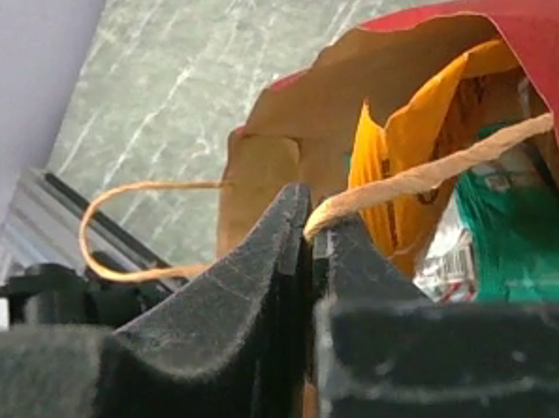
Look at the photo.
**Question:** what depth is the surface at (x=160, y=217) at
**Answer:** 76.6cm.

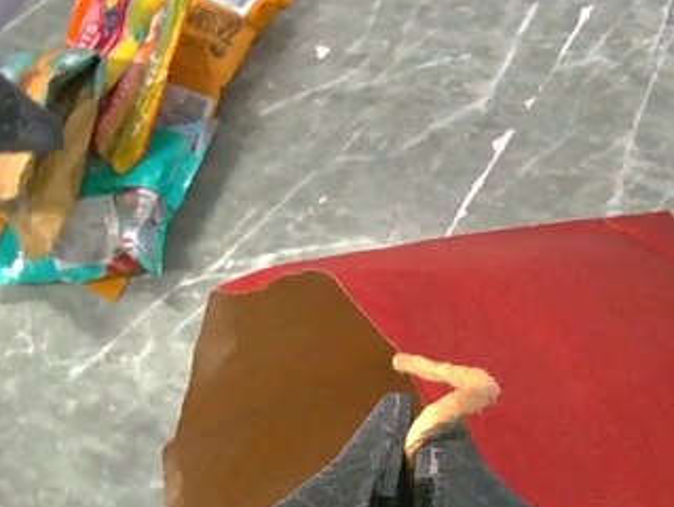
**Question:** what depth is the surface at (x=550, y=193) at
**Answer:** 55.4cm.

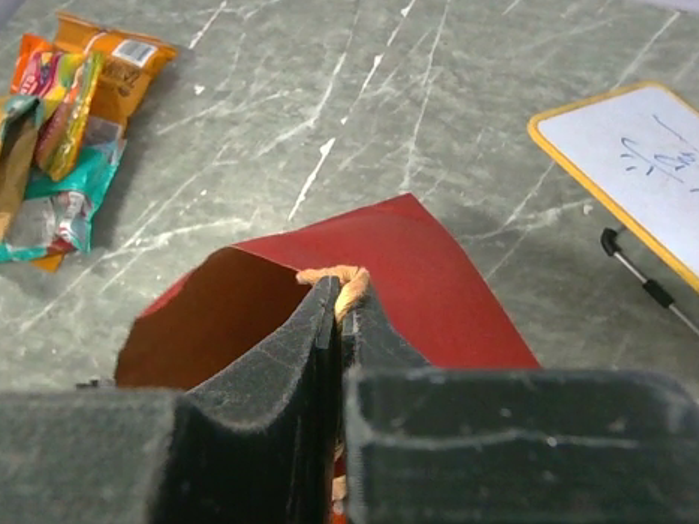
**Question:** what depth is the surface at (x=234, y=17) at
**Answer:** 69.4cm.

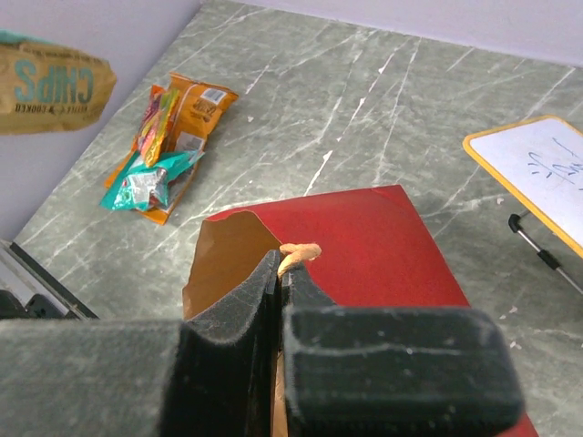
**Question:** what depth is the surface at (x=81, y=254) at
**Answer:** 65.2cm.

